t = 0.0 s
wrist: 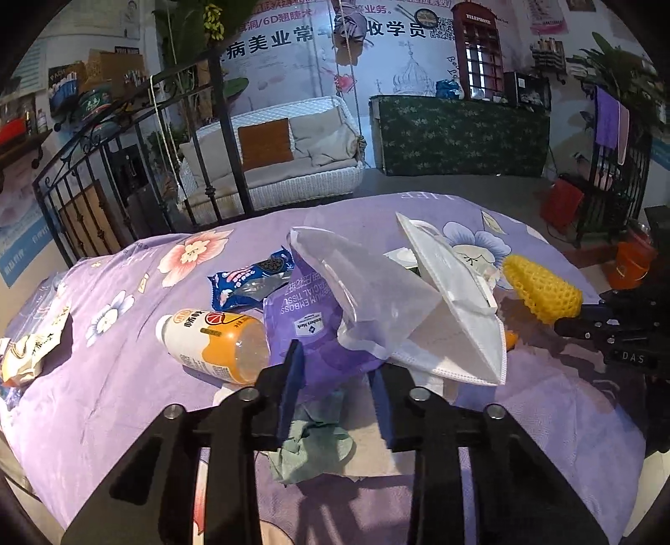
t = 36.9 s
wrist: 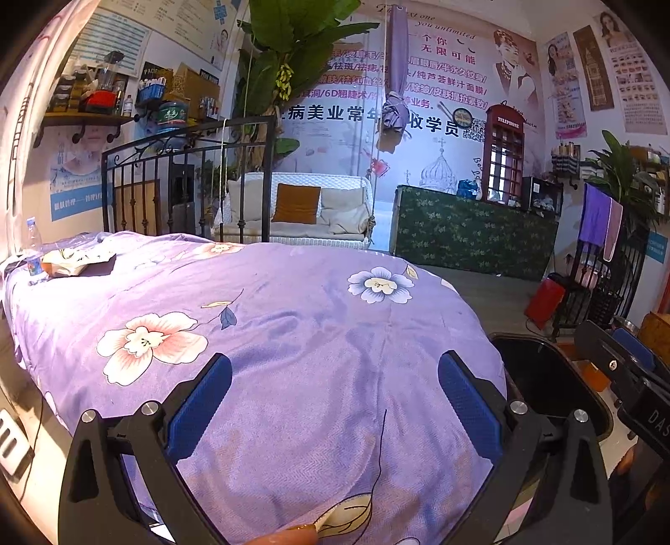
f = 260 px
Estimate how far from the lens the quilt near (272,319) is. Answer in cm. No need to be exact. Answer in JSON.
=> {"estimate_cm": 36}
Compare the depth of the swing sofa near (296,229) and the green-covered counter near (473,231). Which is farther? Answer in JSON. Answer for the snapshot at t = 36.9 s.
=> {"estimate": "green-covered counter"}
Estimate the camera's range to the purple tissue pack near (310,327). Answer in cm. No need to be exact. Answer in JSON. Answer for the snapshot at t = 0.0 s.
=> {"estimate_cm": 12}
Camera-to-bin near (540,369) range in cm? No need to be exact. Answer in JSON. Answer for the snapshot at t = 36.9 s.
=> {"estimate_cm": 40}
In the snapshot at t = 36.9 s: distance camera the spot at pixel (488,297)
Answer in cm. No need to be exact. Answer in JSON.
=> {"estimate_cm": 181}
